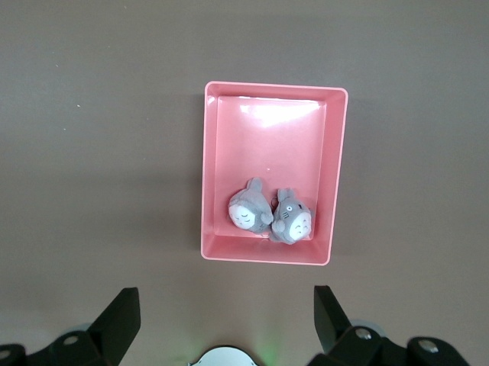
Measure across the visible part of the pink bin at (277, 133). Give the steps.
True span ≈ 24.6 cm
Edges: (203, 170), (339, 177)
Span in the image = √((339 - 203)² + (177 - 170)²) = 136 px
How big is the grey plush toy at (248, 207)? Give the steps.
True span ≈ 9.0 cm
Edges: (242, 189), (257, 233)
Span in the image = √((257 - 242)² + (233 - 189)²) = 46 px
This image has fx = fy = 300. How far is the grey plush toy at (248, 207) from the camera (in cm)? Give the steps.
Distance = focal length · true span / span in the image = 300 · 9.0 / 46 = 58.7 cm
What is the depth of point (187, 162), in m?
0.62
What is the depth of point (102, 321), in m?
0.12
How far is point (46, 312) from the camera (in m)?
0.69
